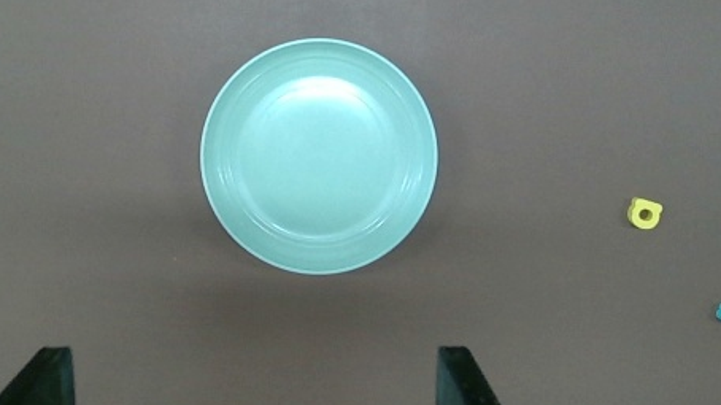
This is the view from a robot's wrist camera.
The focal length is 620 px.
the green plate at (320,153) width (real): 19.7 cm.
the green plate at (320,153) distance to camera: 53.3 cm.
